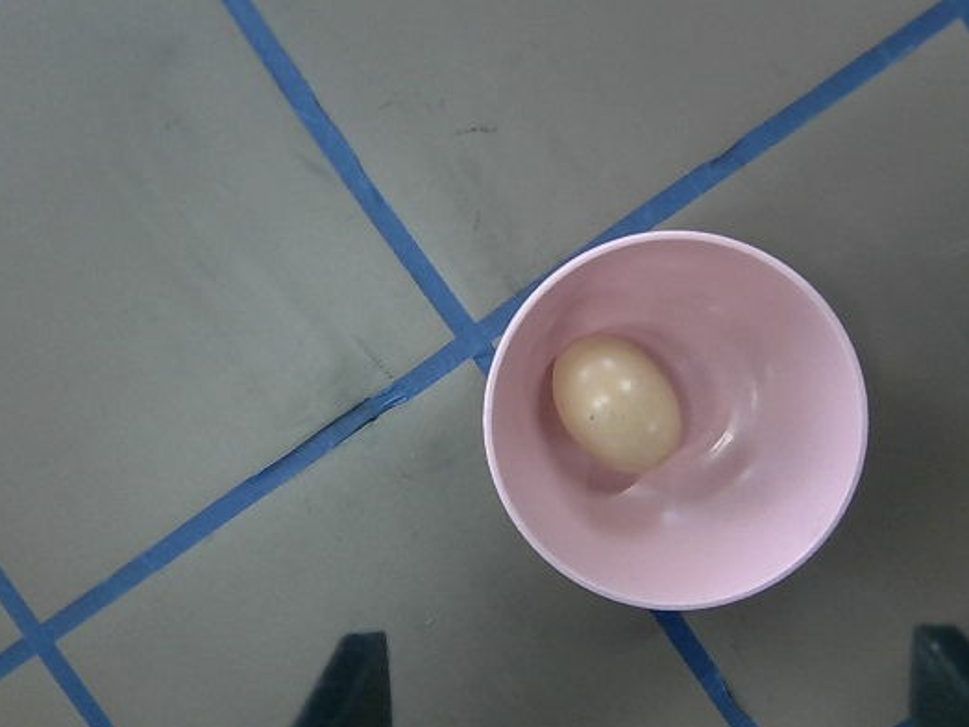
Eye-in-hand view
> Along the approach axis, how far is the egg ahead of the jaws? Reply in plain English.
It's 0.170 m.
